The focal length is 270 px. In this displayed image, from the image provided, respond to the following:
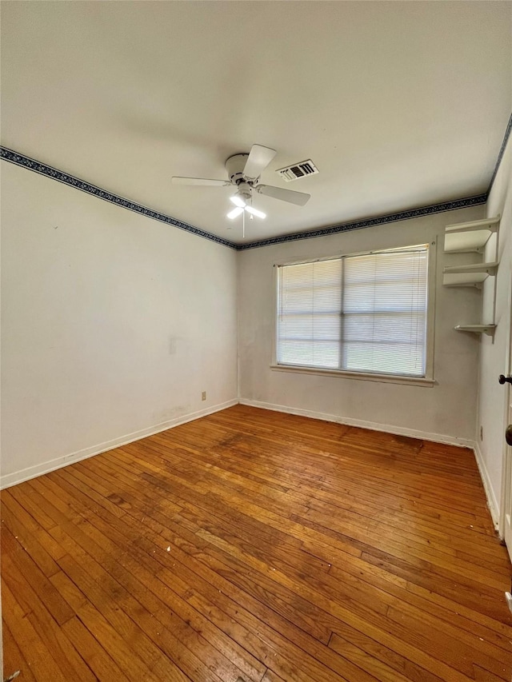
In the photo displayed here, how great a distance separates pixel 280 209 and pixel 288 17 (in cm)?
192

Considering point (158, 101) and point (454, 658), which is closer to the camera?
point (454, 658)

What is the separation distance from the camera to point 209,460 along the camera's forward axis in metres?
2.64

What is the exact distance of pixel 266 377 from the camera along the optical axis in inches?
170

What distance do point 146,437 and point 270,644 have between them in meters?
2.48

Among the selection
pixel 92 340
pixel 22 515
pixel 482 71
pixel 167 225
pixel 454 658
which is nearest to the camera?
pixel 454 658

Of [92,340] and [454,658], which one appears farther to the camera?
[92,340]

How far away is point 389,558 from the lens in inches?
60.3

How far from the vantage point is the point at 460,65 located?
140 cm

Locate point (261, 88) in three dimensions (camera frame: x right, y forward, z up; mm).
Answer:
(30, 1546, 1461)

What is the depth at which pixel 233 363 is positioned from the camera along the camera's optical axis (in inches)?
179

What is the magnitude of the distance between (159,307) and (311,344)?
2.16m

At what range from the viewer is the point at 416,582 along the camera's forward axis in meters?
1.39

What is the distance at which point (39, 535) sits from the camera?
171 centimetres

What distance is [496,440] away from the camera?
1.95 metres

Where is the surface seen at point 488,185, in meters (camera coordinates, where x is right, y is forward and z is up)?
(2.25, 2.59, 1.50)

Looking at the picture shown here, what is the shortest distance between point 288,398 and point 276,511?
7.36 feet

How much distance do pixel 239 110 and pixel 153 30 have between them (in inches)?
22.8

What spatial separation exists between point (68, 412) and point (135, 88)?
2611mm

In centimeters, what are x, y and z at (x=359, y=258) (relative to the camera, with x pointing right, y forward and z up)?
(135, 347, 107)

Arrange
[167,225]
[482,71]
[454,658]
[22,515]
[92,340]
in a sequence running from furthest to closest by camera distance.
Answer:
[167,225], [92,340], [22,515], [482,71], [454,658]

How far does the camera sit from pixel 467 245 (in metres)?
2.67

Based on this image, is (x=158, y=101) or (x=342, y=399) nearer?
(x=158, y=101)
